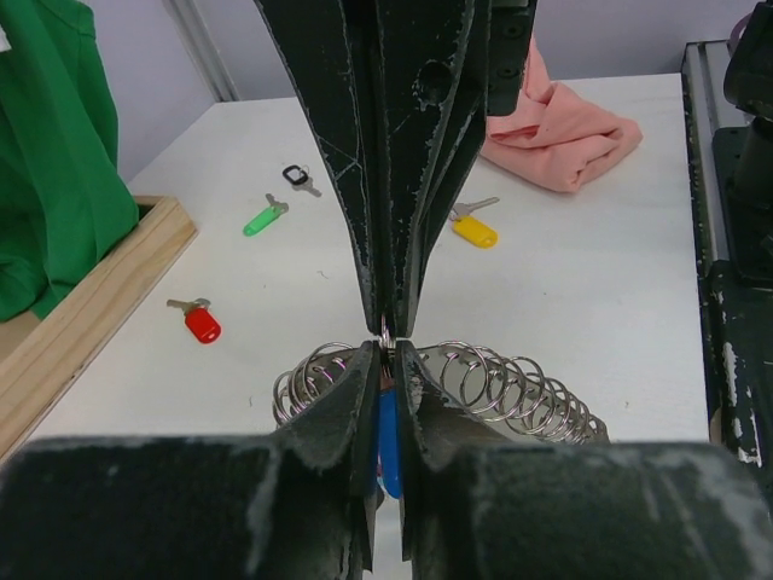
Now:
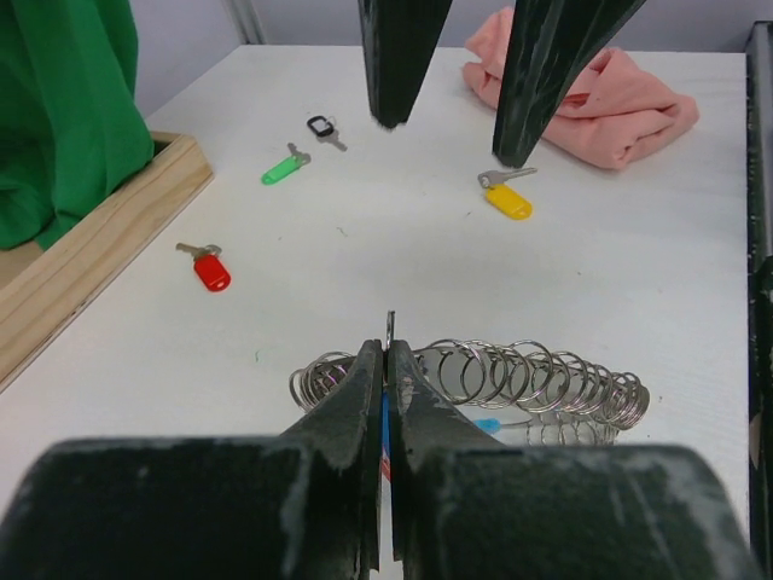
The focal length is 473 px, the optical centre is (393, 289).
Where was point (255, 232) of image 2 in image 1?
[241, 282]
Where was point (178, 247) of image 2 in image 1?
[168, 303]
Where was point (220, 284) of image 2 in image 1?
[211, 335]
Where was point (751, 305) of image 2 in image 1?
[705, 307]
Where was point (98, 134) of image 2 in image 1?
[85, 206]
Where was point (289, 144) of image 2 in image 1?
[267, 195]
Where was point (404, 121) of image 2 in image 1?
moved
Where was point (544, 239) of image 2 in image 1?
[510, 264]
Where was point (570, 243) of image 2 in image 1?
[535, 265]
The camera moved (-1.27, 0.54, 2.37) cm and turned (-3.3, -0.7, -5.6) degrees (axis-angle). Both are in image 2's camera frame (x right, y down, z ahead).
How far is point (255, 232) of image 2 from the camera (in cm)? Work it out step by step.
In image 1: (241, 282)
Lens distortion: small
With the camera's turn undone = (241, 282) rotated by (3.3, 0.7, 5.6) degrees = (250, 240)
Disparity in y = 240 - 232 = 8 px, too small to triangulate
Estimated depth ~ 43.7 cm
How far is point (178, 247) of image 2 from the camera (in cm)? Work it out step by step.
In image 1: (168, 303)
Lens distortion: small
With the camera's turn undone = (168, 303) rotated by (3.3, 0.7, 5.6) degrees = (176, 254)
Disparity in y = 254 - 247 = 7 px, too small to triangulate
Estimated depth ~ 43.9 cm
